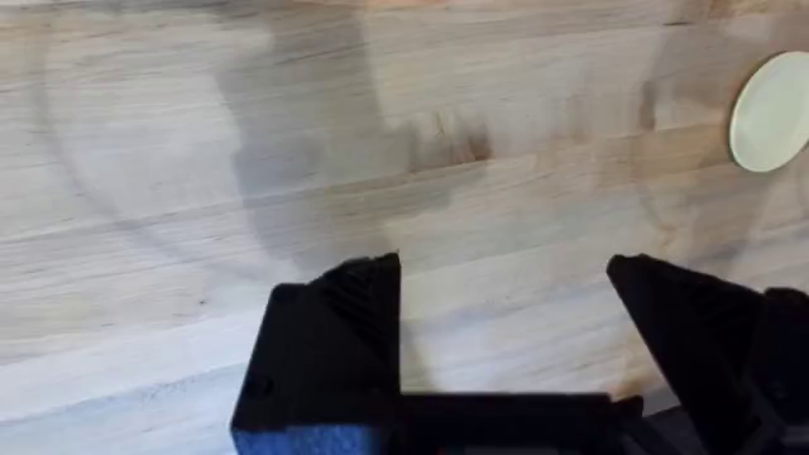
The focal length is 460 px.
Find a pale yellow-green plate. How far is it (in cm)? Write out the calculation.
Location: (771, 111)
Edges: (769, 61), (769, 169)
Size in the image = 169 - 61 = 108 px
Physical size ~ 10.9 cm
Depth = focal length * physical size / size in the image = 460 * 10.9 / 108 = 46.4 cm
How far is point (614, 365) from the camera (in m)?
0.523
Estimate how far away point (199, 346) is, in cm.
37.2
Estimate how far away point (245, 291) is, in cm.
36.7
